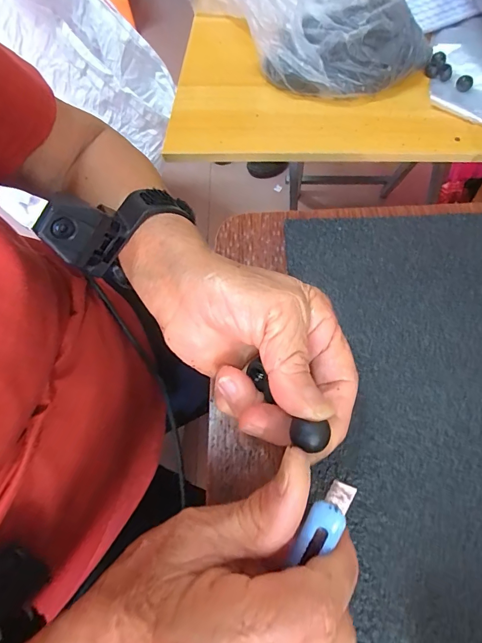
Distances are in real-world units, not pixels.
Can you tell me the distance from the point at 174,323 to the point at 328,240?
0.16 meters

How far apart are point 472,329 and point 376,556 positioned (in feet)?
0.53

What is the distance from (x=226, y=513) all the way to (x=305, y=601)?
41mm

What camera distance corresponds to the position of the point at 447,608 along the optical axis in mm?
200

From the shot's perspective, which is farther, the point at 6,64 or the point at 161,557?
the point at 6,64

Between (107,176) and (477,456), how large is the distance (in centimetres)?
31.8

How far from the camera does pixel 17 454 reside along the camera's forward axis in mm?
248

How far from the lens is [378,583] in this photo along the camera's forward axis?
20.5 centimetres

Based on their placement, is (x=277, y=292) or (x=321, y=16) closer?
(x=277, y=292)

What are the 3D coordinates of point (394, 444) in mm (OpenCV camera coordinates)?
(96, 74, 230)

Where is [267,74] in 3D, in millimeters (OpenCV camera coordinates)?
(31, -286, 385)

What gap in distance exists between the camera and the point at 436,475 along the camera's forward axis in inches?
8.77

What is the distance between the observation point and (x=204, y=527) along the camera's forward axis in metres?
0.16

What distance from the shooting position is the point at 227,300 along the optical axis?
179 millimetres

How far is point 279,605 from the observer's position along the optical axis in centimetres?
13.7

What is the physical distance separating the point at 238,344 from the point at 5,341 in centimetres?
13.2

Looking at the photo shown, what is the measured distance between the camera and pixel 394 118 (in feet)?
1.19

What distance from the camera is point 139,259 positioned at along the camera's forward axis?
0.743 ft

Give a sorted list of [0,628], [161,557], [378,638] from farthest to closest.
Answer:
[0,628]
[378,638]
[161,557]

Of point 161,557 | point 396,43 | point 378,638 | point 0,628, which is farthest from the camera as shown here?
point 396,43

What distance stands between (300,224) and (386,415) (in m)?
0.16

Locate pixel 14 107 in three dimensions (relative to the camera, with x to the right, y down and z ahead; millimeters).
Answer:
(-138, -134, 229)

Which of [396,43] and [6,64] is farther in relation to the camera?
[396,43]
